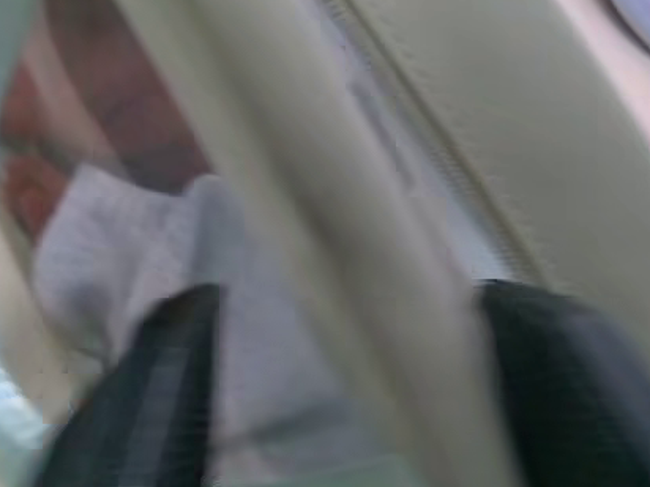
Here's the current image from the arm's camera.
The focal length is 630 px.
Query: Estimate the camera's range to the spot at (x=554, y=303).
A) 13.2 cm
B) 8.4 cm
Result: B
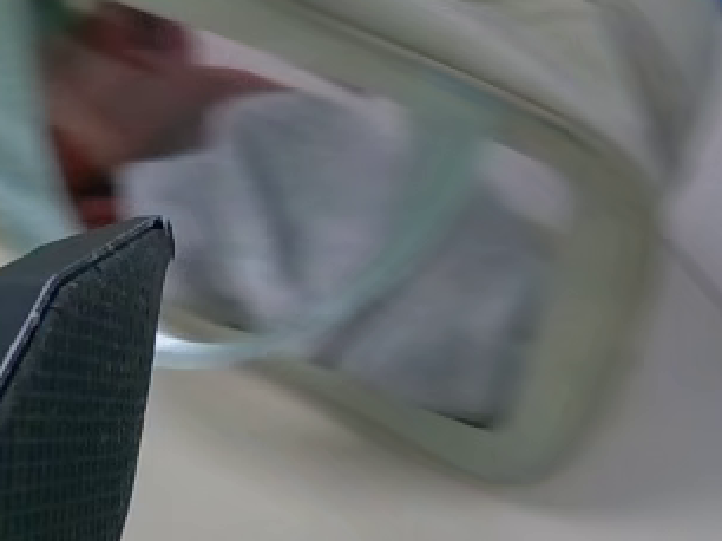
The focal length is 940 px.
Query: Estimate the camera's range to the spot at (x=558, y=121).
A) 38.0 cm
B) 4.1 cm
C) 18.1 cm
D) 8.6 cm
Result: C
